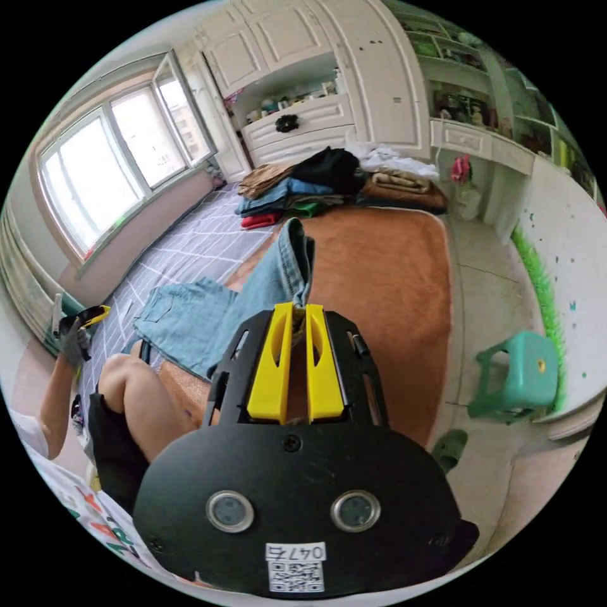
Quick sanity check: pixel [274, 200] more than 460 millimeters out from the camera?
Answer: Yes
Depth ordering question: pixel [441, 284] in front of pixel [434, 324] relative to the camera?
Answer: No
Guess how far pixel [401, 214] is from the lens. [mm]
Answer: 592
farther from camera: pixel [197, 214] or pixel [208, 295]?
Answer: pixel [197, 214]
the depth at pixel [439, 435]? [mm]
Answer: 208
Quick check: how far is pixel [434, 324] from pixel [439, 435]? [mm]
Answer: 227
